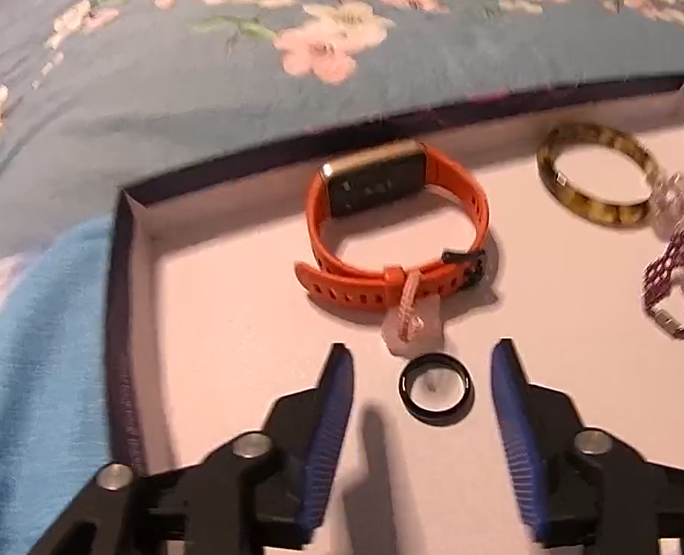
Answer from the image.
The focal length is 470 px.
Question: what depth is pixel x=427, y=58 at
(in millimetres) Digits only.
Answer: 380

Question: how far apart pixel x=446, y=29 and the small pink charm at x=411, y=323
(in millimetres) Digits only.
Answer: 386

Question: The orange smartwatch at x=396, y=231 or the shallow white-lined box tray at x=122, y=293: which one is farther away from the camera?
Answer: orange smartwatch

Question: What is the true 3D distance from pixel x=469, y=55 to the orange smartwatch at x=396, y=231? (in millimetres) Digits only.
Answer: 289

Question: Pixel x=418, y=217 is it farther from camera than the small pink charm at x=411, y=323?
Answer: Yes

